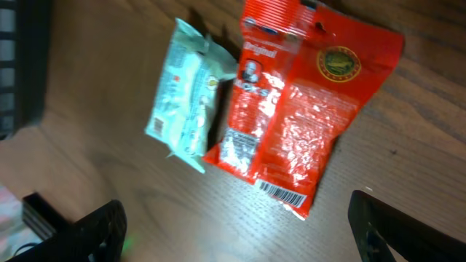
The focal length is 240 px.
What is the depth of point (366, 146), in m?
0.19
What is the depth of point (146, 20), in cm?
25.4
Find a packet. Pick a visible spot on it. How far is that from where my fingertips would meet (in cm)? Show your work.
Where the fingertips would meet: pixel (230, 216), depth ≈ 9.5 cm
Packet: pixel (199, 65), depth ≈ 20.2 cm
Forward = object depth - fingertip depth = 20.2 - 9.5 = 10.7 cm
Right of the fingertips ≈ -2.6 cm
Down from the fingertips ≈ -9.0 cm
Straight-line distance = √(forward² + right² + down²) = √(10.7² + (-2.6)² + (-9.0)²) = 14.2 cm
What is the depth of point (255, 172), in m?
0.20
